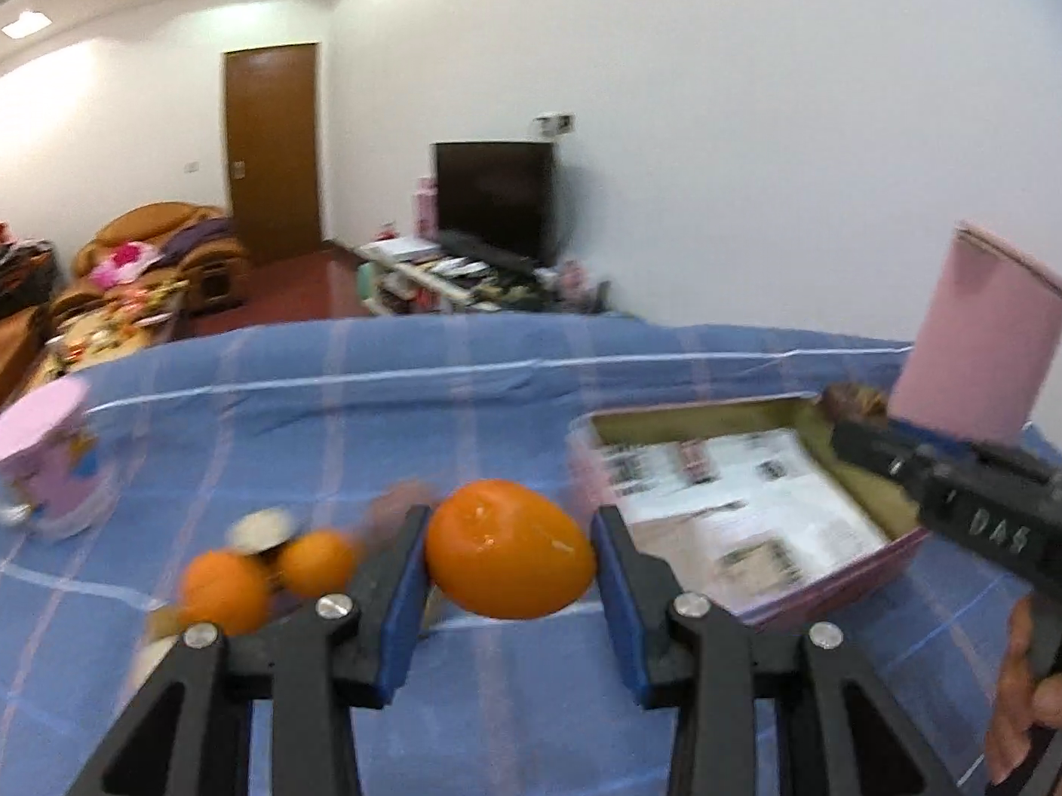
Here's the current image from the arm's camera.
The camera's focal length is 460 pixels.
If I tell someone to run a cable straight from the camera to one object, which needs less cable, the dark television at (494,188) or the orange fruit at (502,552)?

the orange fruit

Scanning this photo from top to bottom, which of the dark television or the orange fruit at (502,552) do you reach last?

the orange fruit

